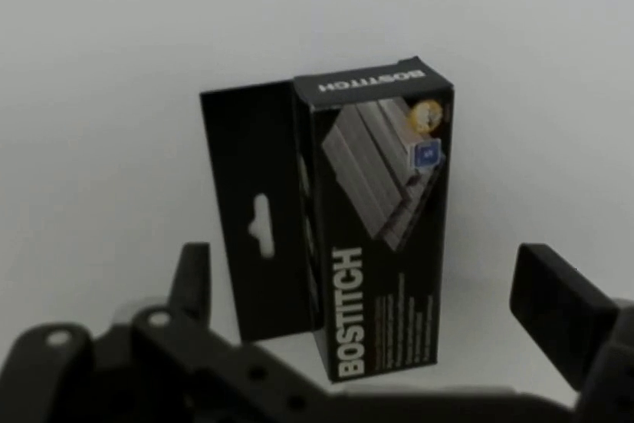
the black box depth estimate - 165 mm.
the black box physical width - 78 mm.
